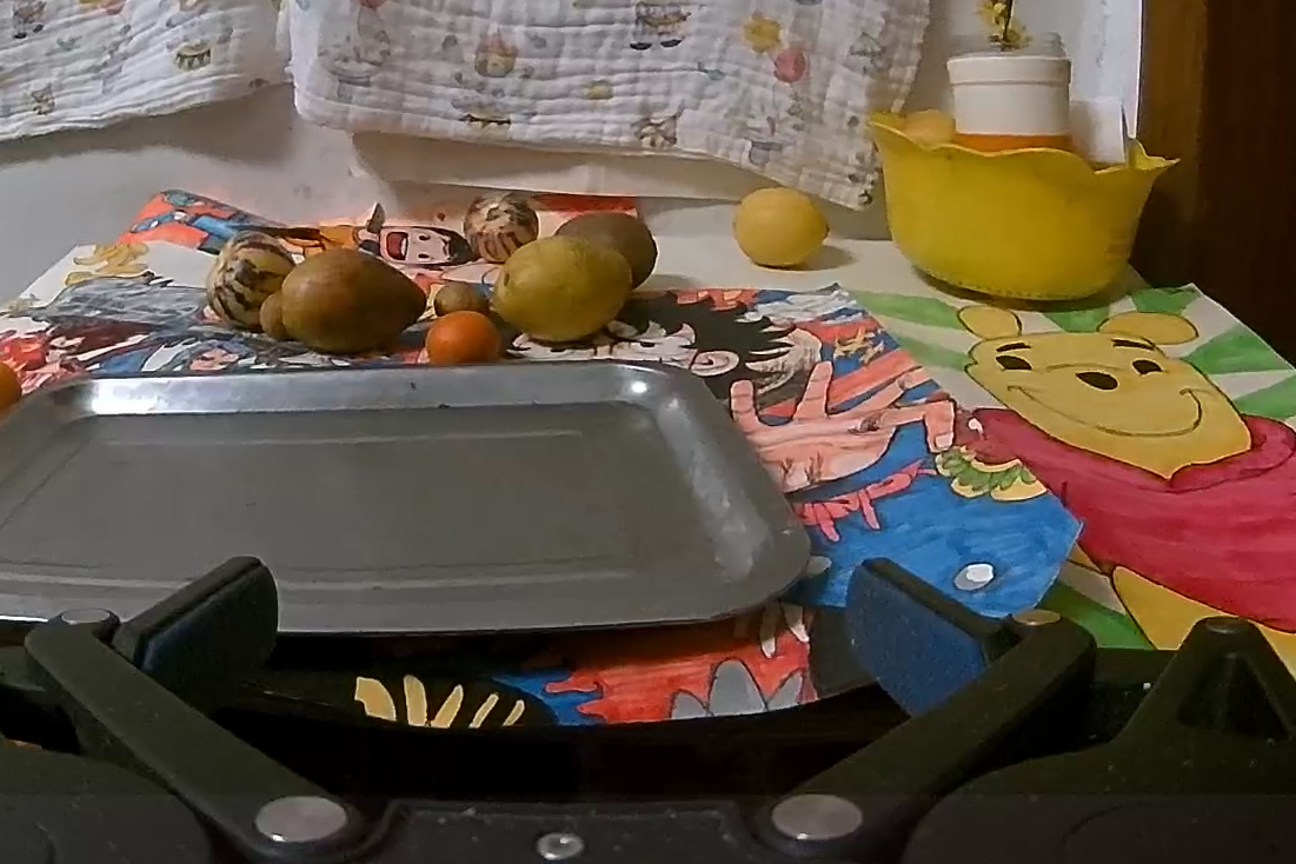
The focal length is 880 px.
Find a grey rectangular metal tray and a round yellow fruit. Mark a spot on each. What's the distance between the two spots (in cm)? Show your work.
Grey rectangular metal tray: pixel (580, 490), depth ≈ 30.2 cm
Round yellow fruit: pixel (783, 230), depth ≈ 57.3 cm
Gap in the image plane ≈ 19.2 cm
Depth gap = 57.3 − 30.2 = 27.1 cm
Distance = √(gap in the image plane² + depth gap²) = √(19.2² + 27.1²) = 33.2 cm
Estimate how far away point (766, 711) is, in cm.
18.4
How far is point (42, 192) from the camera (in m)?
0.712
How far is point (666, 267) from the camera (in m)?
0.595
